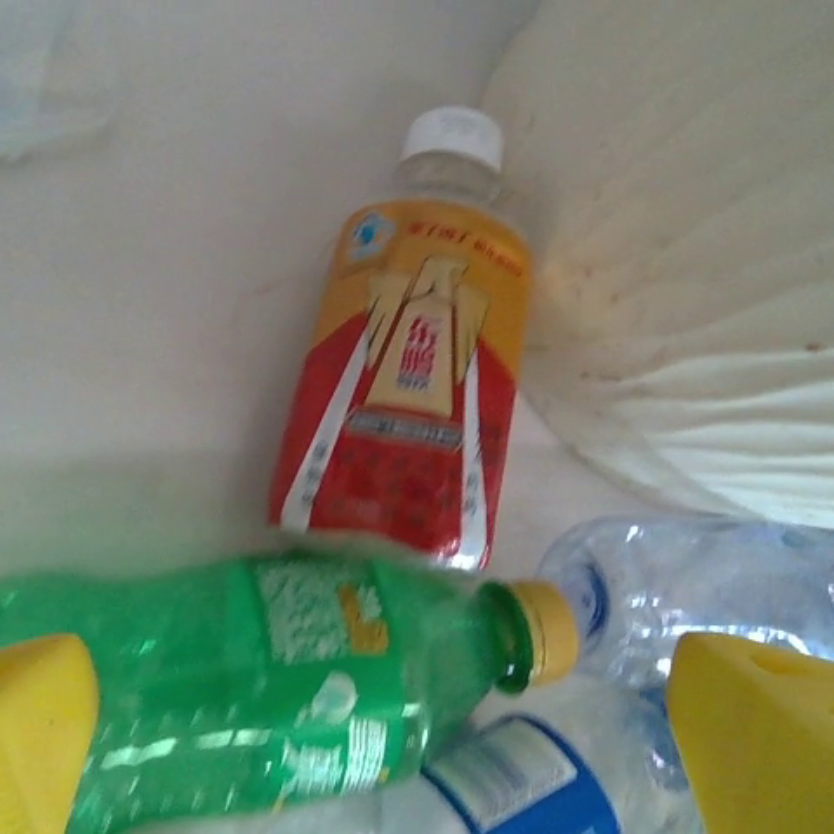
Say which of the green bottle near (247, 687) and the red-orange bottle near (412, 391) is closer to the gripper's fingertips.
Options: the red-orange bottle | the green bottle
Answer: the green bottle
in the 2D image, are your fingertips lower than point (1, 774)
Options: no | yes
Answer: no
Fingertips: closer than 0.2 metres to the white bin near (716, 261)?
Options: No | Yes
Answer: Yes
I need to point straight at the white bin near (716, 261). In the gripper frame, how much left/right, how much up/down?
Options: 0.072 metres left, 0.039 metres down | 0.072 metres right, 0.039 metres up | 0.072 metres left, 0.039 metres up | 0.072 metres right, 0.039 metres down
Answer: 0.072 metres right, 0.039 metres up
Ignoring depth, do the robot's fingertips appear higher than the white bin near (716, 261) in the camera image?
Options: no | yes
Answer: no
